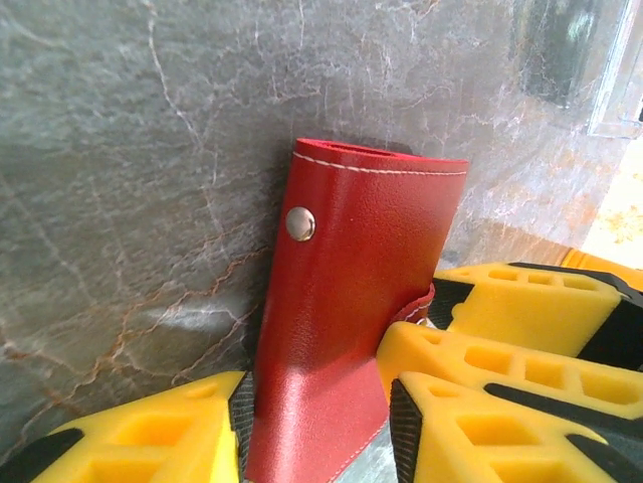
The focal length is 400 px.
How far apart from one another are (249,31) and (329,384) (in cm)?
8.3

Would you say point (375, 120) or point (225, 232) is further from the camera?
point (375, 120)

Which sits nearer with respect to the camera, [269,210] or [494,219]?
[269,210]

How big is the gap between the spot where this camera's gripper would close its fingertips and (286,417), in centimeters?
1.2

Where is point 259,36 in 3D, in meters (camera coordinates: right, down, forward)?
(-0.010, -0.037, 0.071)

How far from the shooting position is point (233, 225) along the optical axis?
0.272ft

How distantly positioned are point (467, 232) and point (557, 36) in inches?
3.86

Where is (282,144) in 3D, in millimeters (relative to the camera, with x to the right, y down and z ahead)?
(-7, -21, 84)

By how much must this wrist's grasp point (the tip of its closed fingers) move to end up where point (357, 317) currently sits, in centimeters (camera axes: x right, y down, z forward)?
(0.9, -1.6, 0.6)

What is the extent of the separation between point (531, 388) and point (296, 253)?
0.058m

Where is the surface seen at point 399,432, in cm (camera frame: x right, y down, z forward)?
(1.8, 4.2, 8.6)

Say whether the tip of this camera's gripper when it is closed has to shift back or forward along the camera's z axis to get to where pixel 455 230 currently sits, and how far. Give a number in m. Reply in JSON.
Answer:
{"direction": "forward", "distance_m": 0.083}

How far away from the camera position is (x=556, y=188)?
297mm

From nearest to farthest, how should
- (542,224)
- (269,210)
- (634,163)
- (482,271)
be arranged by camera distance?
(269,210), (482,271), (542,224), (634,163)

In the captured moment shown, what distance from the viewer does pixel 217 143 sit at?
0.239ft

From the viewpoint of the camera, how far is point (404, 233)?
0.101m

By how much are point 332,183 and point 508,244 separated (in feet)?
0.710

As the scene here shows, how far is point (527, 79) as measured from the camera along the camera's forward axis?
0.174m

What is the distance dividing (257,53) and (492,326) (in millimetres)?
121

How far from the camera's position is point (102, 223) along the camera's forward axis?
6.3 cm

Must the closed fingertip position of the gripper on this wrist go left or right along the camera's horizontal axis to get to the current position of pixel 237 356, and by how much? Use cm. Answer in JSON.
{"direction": "left", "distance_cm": 2.1}

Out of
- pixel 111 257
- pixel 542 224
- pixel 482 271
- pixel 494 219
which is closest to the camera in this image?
pixel 111 257

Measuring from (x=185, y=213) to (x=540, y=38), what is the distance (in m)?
0.171

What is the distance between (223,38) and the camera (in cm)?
6.6

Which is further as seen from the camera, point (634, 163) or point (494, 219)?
point (634, 163)

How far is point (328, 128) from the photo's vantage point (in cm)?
9.3

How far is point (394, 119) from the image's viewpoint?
111 millimetres
